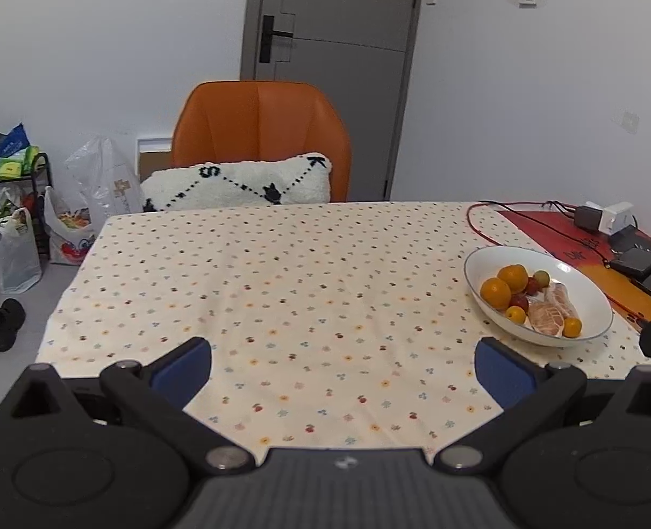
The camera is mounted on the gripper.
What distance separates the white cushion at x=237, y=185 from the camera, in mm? 903
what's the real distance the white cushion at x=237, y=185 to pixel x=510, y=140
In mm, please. 998
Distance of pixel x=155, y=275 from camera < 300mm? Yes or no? no
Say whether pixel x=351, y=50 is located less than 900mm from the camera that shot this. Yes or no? no
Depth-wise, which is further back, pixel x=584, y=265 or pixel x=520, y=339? pixel x=584, y=265
